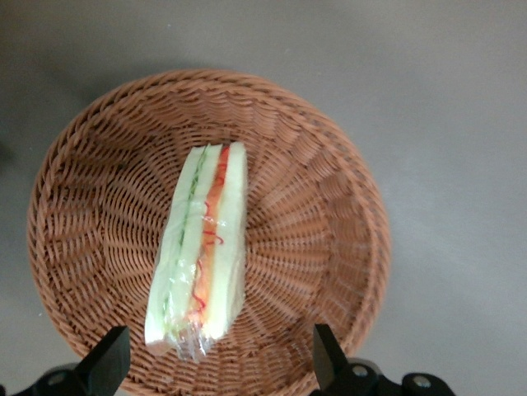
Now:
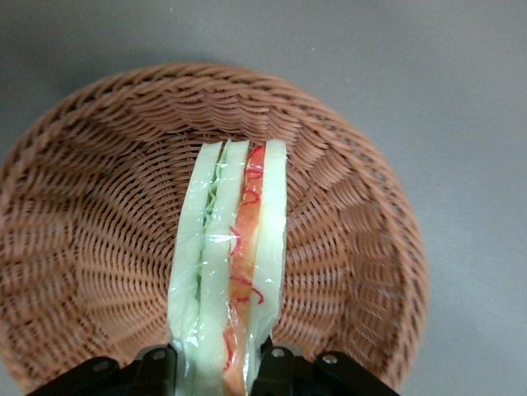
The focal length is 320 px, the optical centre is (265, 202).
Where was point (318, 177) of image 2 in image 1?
[298, 155]
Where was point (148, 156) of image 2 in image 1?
[157, 147]
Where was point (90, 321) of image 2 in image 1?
[117, 290]
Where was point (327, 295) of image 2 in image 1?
[312, 255]
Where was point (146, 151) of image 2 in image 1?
[156, 143]
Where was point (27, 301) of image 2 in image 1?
[67, 273]
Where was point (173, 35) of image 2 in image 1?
[170, 47]
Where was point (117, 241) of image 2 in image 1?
[136, 220]
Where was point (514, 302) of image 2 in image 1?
[472, 252]
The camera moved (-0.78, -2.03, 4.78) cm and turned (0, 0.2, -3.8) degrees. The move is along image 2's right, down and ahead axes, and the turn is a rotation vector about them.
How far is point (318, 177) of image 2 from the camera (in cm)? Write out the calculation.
Same point in image 1: (298, 155)
Lens distortion: small
With the camera's turn undone = (298, 155) rotated by (0, -0.2, 3.8) degrees = (300, 157)
Shift in y = 157 − 177 = -20 px
Pixels from centre = 157 − 202 = -45 px
Depth = (focal length × move down − pixels from centre × move ahead) / shift = (320 × (-2.03) − (-45) × 4.78) / (-20) = (-649.6 − (-215.1)) / (-20) = -434.5 / (-20) = 21.7 cm
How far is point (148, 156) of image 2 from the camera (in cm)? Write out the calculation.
Same point in image 1: (157, 147)
Lens distortion: small
With the camera's turn undone = (157, 147) rotated by (0, -0.2, 3.8) degrees = (160, 140)
Shift in y = 140 − 156 = -16 px
Pixels from centre = 140 − 202 = -62 px
Depth = (focal length × move down − pixels from centre × move ahead) / shift = (320 × (-2.03) − (-62) × 4.78) / (-16) = (-649.6 − (-296.36)) / (-16) = -353.24 / (-16) = 22.1 cm
